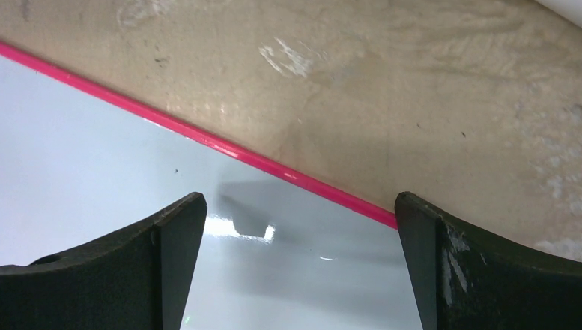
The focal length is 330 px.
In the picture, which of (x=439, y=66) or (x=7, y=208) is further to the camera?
(x=7, y=208)

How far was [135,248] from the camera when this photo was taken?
0.087 m

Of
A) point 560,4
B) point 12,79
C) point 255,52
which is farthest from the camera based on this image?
point 12,79

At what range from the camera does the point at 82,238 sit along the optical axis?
188 millimetres

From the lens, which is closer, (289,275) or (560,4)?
(560,4)

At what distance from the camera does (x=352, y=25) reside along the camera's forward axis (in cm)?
14.0

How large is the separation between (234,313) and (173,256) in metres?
0.084

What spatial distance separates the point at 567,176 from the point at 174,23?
190 mm

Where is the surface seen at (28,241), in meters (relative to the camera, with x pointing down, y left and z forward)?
(0.045, 0.155, 0.196)

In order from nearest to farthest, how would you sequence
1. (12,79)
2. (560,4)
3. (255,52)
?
(560,4)
(255,52)
(12,79)

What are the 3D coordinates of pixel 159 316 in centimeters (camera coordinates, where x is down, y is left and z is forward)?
(4.6, 4.0, 10.1)

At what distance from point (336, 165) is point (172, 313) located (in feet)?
0.295

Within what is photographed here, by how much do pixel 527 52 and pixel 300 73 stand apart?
0.095 m

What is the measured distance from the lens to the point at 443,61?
13.6cm

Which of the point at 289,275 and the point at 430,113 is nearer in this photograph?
the point at 430,113

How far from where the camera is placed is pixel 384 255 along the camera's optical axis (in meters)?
0.156

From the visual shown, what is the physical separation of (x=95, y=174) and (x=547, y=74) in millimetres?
222

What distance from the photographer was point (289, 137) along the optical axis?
0.509 feet

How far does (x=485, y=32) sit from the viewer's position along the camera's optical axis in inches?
5.13

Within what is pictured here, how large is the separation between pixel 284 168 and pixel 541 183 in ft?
0.379

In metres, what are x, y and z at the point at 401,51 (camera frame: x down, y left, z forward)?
(-0.049, -0.048, 0.138)

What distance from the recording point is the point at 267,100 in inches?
6.06

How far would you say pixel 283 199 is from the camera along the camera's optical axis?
161 millimetres
